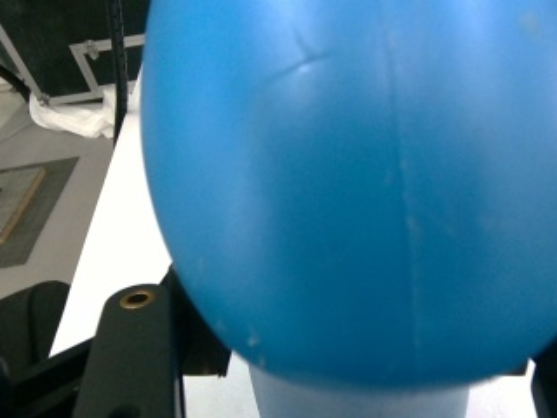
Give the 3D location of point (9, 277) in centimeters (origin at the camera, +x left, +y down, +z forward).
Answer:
(82.0, 21.1, 120.8)

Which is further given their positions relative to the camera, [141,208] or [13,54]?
[13,54]

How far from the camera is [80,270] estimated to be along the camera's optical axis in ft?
0.803

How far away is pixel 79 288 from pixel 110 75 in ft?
6.013

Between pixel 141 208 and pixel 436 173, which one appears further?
pixel 141 208

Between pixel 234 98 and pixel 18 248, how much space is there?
1.523 metres

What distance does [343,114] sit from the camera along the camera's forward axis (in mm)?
43

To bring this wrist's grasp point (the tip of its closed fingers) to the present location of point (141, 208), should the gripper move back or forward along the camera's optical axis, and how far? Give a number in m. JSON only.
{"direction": "forward", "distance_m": 0.173}

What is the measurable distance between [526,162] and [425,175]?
0.043 ft

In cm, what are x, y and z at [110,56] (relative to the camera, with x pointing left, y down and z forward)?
(75.3, -68.7, 174.9)

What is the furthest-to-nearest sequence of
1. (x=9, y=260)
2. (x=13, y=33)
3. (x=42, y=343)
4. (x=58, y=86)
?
1. (x=58, y=86)
2. (x=13, y=33)
3. (x=9, y=260)
4. (x=42, y=343)

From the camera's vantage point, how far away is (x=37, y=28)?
167.3 centimetres

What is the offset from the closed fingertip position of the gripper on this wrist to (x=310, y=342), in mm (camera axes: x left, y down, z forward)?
(12, 11, -63)

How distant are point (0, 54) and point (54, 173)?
0.967 meters

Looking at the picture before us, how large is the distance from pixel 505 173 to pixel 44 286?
0.399 meters

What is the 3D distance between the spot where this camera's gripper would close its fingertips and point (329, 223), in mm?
68

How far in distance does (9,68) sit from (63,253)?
4.420 feet

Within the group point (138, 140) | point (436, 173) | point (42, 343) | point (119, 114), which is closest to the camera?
point (436, 173)

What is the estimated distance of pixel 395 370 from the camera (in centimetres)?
4.8

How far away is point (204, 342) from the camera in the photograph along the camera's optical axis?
3.09 inches

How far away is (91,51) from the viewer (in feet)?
5.618

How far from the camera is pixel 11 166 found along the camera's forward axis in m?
1.712

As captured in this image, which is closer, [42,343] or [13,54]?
[42,343]

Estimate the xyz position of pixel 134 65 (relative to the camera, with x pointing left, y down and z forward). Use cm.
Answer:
(65.3, -65.8, 177.1)

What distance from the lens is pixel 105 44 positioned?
1.698 meters

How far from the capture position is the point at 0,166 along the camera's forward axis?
1722 millimetres

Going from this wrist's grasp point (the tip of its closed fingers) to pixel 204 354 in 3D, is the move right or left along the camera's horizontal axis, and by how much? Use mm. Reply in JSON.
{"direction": "left", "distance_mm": 32}
